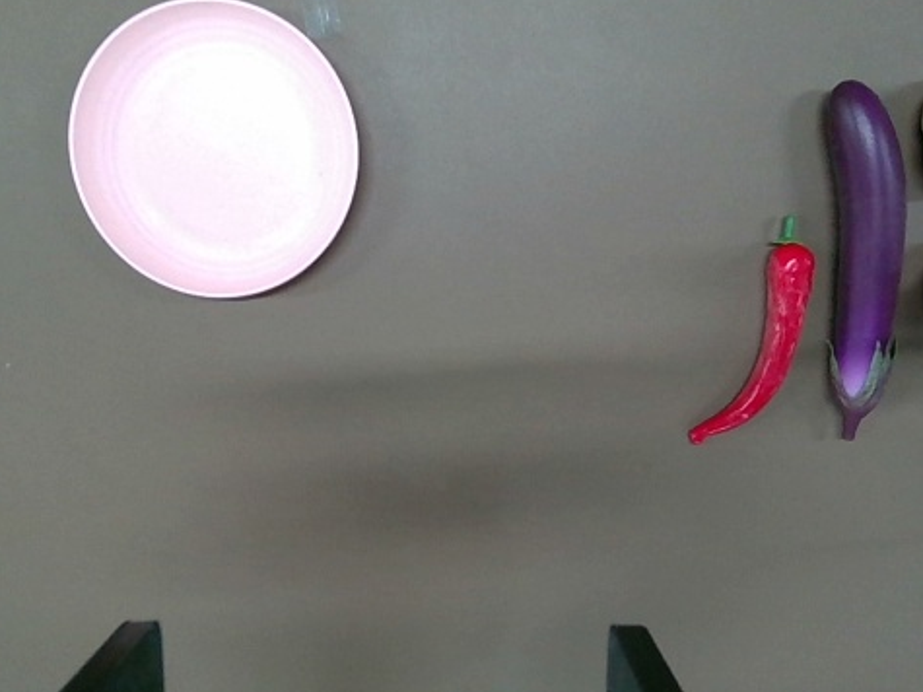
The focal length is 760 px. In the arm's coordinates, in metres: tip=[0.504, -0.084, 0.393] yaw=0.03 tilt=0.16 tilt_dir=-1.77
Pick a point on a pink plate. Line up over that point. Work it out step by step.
Pink plate: pixel (212, 144)
Where the gripper would land: (440, 311)
Error right in the image ≈ -0.155 m
Error up in the image ≈ 0.122 m
Image right, in the arm's axes = (cos(yaw), sin(yaw)) = (cos(0.03), sin(0.03)) = (1.000, 0.030)
Image up, in the arm's axes = (-sin(yaw), cos(yaw)) = (-0.030, 1.000)
Move = error right × image right + error up × image up = -0.155 × (1.000, 0.030) + 0.122 × (-0.030, 1.000) = (-0.159, 0.117) m
Target = tip + move = (0.504, -0.084) + (-0.159, 0.117) = (0.345, 0.033) m
Length of the move = √((-0.159)² + 0.117²) = 0.197 m
Lined up already (within 0.02 m)? 0.197 ≥ 0.02, so no
